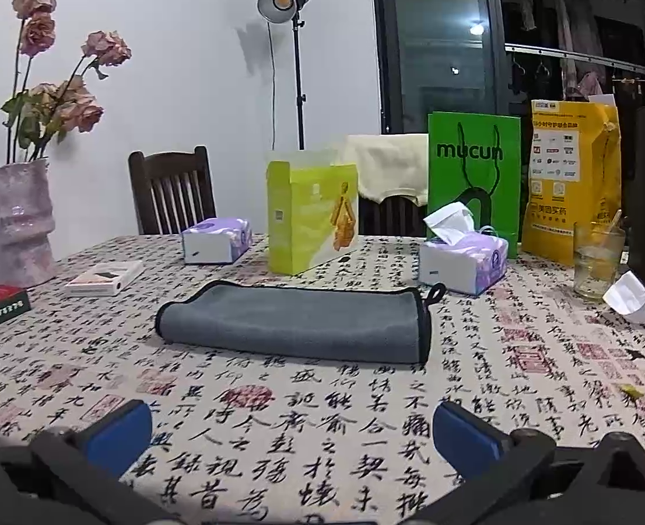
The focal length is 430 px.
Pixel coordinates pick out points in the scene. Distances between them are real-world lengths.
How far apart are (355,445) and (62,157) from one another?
972 mm

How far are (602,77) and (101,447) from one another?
3596 millimetres

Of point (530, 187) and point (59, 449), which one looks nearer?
point (59, 449)

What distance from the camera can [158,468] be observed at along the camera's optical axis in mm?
266

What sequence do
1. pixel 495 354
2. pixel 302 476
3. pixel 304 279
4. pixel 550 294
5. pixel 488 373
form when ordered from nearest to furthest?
pixel 302 476
pixel 488 373
pixel 495 354
pixel 550 294
pixel 304 279

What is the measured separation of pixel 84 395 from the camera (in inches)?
14.03

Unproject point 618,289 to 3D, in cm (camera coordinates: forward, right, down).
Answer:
(49.0, 40.3, 2.6)

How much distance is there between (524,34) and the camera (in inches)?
110.90

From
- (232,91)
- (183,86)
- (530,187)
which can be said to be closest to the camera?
(530,187)

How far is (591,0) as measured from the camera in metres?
2.577

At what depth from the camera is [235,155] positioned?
1.865m

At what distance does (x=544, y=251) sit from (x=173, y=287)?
2.276 ft

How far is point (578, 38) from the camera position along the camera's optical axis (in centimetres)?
263.6

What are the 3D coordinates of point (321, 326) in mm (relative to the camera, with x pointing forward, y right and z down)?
(445, -1, 66)

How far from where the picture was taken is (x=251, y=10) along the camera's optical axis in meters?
1.915

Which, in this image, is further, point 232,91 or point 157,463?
point 232,91

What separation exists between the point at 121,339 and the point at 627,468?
1.691ft

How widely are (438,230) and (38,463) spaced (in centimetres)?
61.4

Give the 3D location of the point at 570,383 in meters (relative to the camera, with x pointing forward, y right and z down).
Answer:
(0.355, 0.239, 0.109)

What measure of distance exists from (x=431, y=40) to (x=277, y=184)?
75.36 inches

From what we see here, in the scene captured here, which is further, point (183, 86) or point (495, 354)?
point (183, 86)

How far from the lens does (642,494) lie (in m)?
0.052

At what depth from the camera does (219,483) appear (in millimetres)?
254
